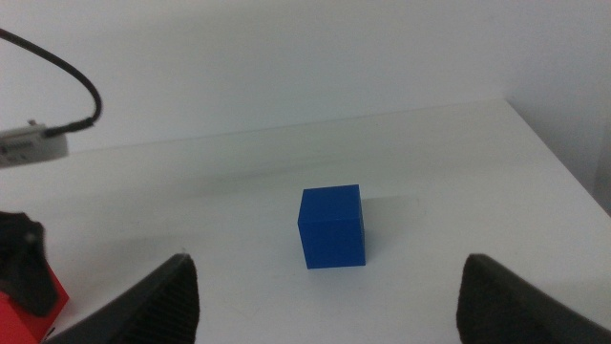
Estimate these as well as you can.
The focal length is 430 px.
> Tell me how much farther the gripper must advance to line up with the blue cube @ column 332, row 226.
0.198 m in the pointing direction.
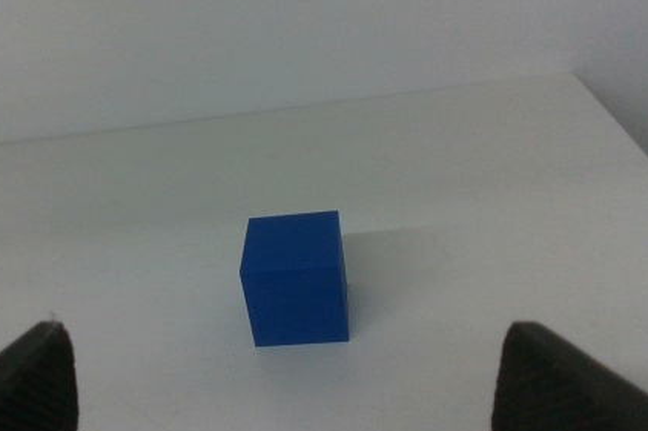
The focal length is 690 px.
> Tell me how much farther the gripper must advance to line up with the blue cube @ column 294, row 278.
0.200 m in the pointing direction.
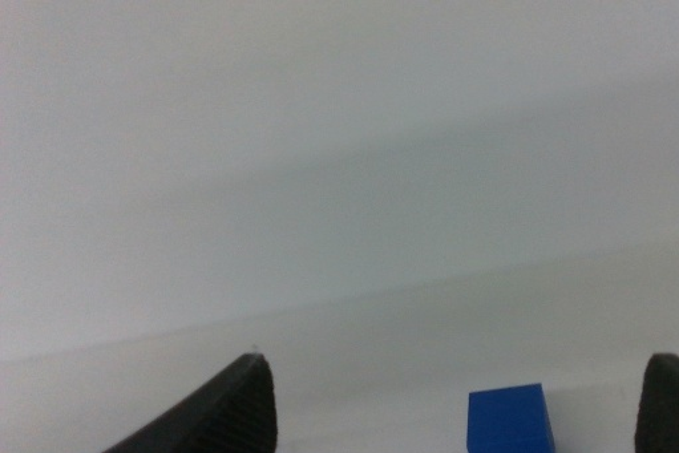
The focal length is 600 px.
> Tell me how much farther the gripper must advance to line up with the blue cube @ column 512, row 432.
0.195 m in the pointing direction.
